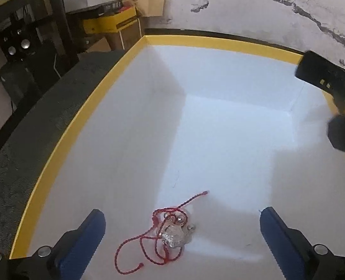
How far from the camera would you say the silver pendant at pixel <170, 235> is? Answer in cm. 17.7 cm
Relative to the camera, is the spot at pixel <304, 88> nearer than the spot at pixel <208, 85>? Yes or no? yes
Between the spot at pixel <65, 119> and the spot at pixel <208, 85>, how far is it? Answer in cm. 25.1 cm
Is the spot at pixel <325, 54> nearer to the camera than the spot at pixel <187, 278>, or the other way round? the spot at pixel <187, 278>
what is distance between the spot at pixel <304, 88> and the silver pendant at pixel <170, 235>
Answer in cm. 26.1 cm
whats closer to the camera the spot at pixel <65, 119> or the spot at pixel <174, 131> the spot at pixel <174, 131>
